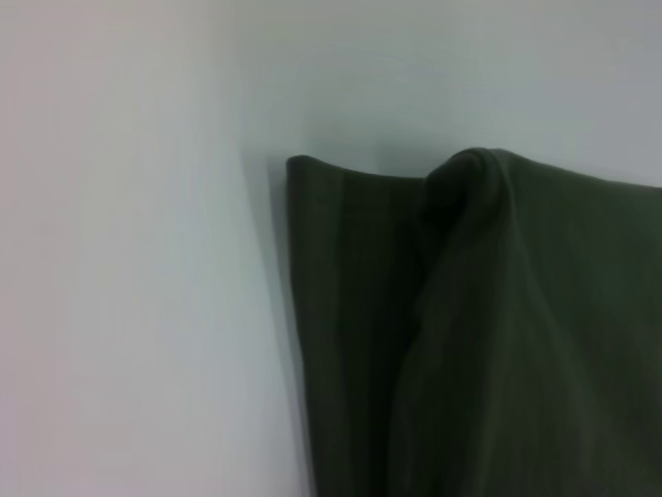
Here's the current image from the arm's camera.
What depth does the camera see the shirt @ <497, 342> at, in meters? 0.189 meters
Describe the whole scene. A piece of dark fabric with a fold in it lies on a plain, pale surface. The fabric fills much of the lower right, while the left side and top show only the bare surface. The picture is somewhat blurry and dim.
What's the distance between the shirt @ <497, 342> and pixel <579, 235>, in meters? 0.076 meters
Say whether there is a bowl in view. No, there is no bowl in view.
How much distance separates the camera from pixel <30, 284>, in meters? 0.163 meters
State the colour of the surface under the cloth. The surface is a pale whitish grey.
